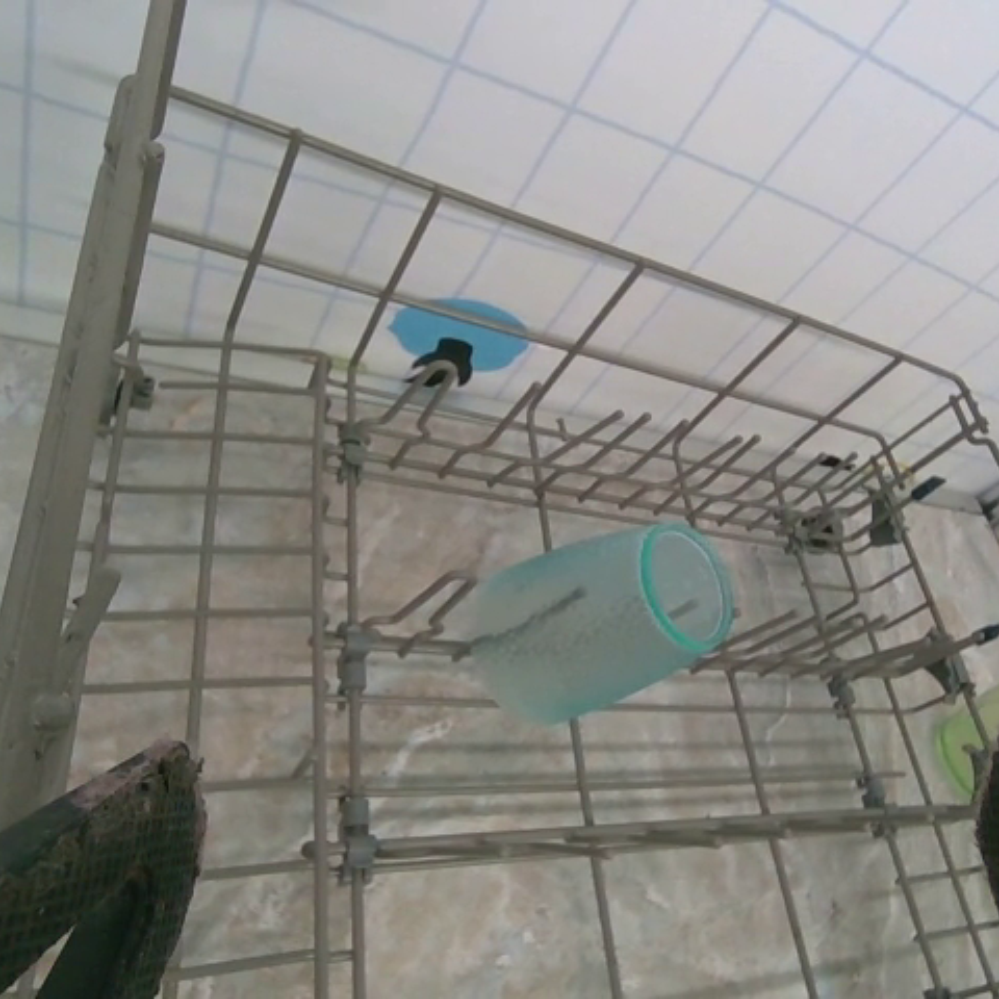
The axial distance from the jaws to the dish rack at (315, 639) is 18.6 centimeters.
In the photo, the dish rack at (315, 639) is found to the left of the gripper.
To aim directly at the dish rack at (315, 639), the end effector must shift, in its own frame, down.
